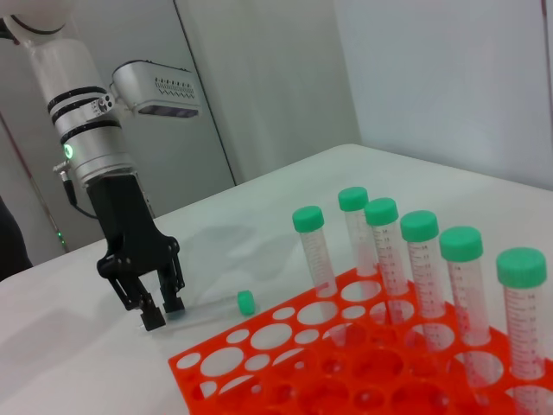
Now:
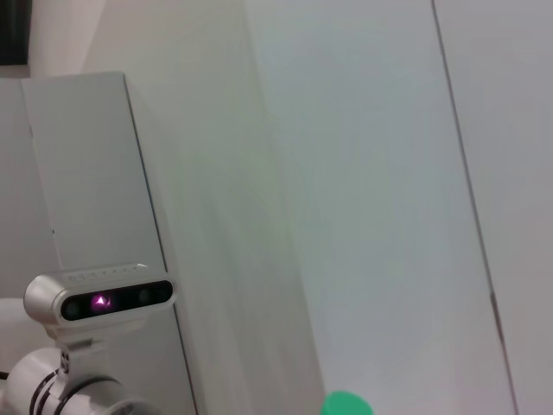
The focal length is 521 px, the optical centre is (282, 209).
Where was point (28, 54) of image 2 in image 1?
out of view
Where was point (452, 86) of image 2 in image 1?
out of view
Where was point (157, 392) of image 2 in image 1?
[193, 155]
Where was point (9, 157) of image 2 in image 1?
out of view
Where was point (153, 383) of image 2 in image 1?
[188, 147]
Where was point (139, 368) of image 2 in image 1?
[173, 134]
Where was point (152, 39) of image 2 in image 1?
out of view
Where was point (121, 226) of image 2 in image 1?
out of view
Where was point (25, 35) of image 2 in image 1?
out of view
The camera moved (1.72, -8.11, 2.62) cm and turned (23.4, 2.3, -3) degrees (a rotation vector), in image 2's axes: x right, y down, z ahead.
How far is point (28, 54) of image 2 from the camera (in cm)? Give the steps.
Same point in image 1: out of view, so can't triangulate
Depth by eye: about 440.8 cm
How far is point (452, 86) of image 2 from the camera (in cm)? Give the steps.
Same point in image 1: out of view, so can't triangulate
Depth by eye: about 52.6 cm
